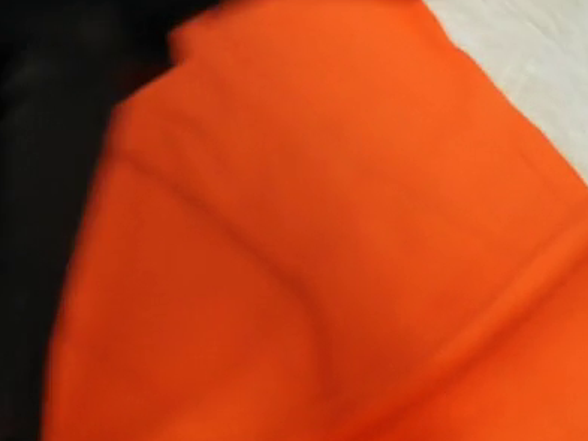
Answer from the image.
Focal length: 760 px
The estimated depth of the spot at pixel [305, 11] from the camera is 37.9 cm.
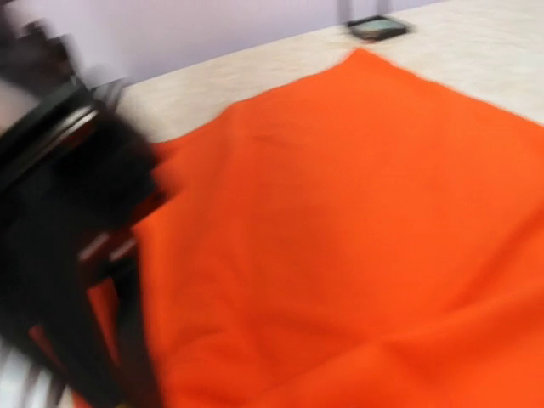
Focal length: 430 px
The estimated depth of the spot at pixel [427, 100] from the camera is 38.1 cm.
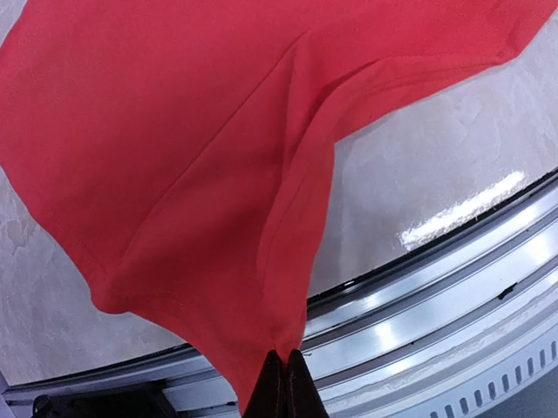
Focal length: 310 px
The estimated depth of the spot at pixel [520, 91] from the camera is 13.5 cm.
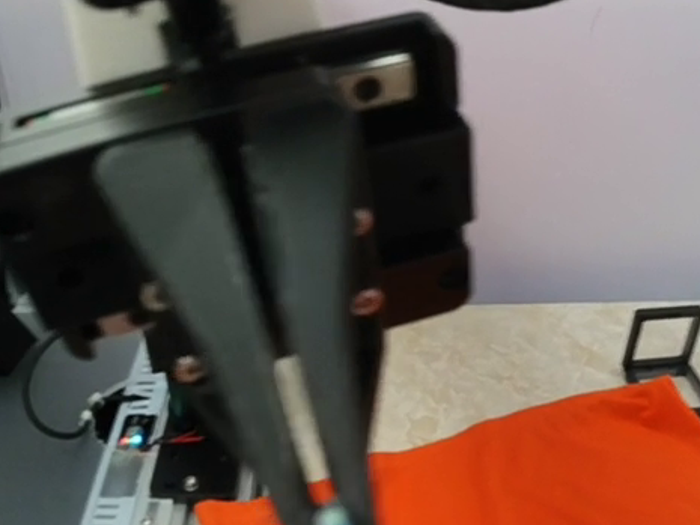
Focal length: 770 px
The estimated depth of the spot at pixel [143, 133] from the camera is 13.3 cm.
